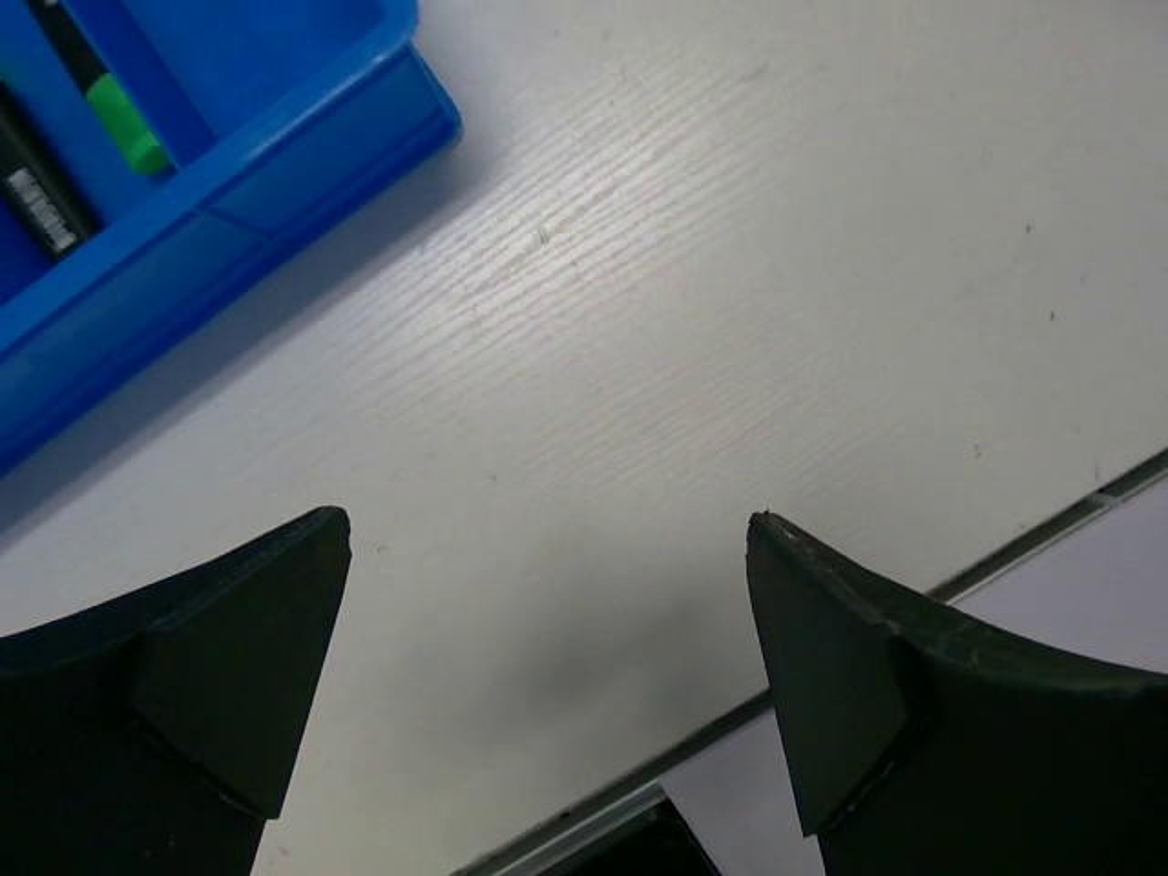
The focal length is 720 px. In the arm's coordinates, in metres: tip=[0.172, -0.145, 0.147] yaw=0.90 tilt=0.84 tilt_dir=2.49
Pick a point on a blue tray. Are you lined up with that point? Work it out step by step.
Blue tray: pixel (289, 108)
Going straight down, the gripper lands at: (567, 472)
Error right in the picture ≈ -0.077 m
Error up in the picture ≈ 0.112 m
Picture right, in the arm's axes = (cos(yaw), sin(yaw)) = (cos(0.90), sin(0.90)) = (0.622, 0.783)
Picture up, in the arm's axes = (-sin(yaw), cos(yaw)) = (-0.783, 0.622)
Move = error right × picture right + error up × picture up = -0.077 × (0.622, 0.783) + 0.112 × (-0.783, 0.622) = (-0.136, 0.009) m
New position = tip + move = (0.172, -0.145) + (-0.136, 0.009) = (0.036, -0.136) m
Distance to move = √((-0.136)² + 0.009²) = 0.136 m
Lined up (within 0.02 m)? 0.136 ≥ 0.02, so no
